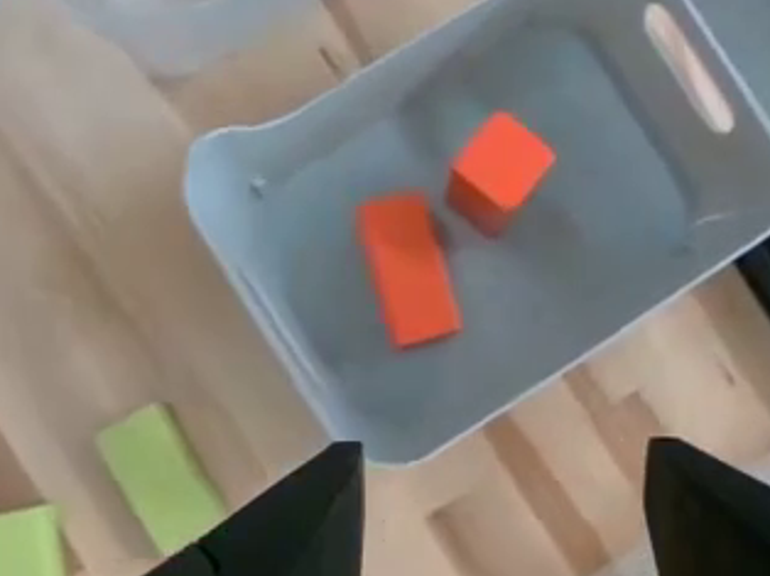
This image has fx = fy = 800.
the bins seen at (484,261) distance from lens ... 0.371 metres
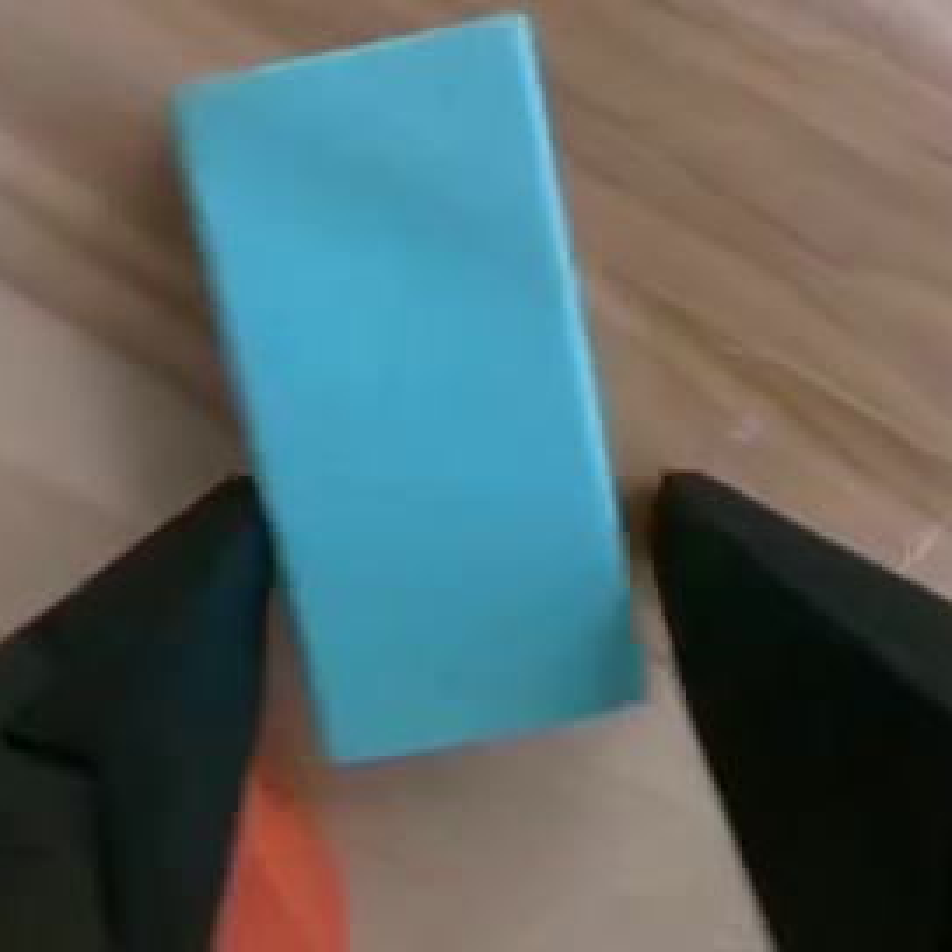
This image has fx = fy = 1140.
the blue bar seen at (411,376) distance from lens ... 0.096 metres
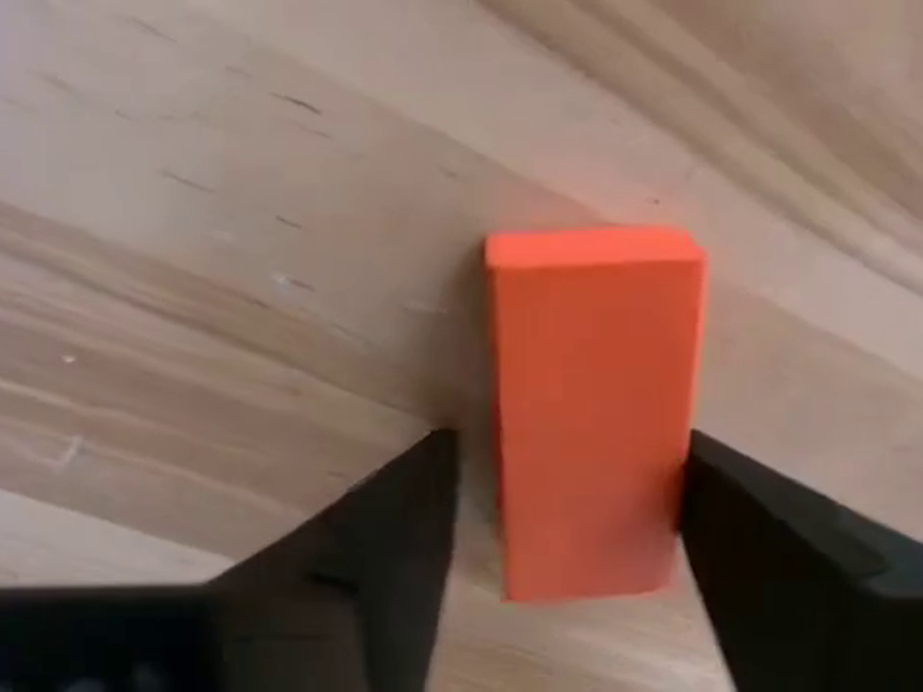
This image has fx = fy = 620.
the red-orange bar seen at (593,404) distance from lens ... 0.088 metres
